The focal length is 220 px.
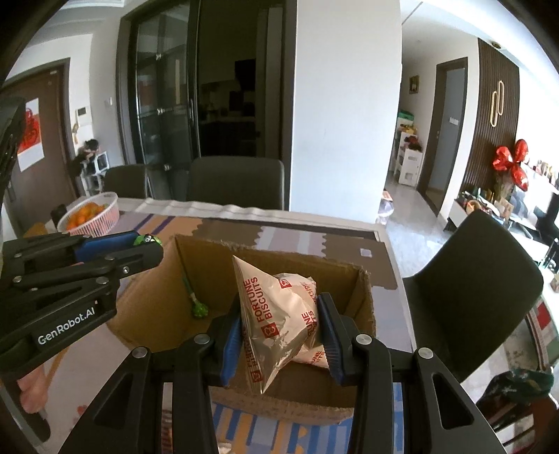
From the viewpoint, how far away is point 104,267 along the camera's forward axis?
0.275ft

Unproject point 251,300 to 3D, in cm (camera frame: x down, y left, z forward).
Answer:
(2.7, 1.4, 9.5)

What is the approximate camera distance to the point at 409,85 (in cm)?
269.3

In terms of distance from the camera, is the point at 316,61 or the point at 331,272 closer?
the point at 331,272

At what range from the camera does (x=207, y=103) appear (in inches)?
116.21

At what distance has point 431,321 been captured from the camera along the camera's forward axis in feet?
1.759

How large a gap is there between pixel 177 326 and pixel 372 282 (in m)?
0.353

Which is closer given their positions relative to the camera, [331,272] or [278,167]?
[331,272]

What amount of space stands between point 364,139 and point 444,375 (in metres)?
1.283

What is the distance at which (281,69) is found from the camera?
3.250 feet

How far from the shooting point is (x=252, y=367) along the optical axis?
8.4 cm

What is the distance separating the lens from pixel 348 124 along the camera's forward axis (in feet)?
3.446

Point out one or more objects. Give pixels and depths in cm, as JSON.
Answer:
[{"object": "green lollipop", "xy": [200, 308], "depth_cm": 29.7}]

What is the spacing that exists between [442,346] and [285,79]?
4.603 ft

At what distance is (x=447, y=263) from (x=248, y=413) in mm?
668

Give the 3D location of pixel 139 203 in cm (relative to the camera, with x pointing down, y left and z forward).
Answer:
(-13.5, 52.3, 65.8)

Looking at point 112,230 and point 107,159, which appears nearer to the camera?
point 112,230

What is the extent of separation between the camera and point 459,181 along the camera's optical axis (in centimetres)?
164.9
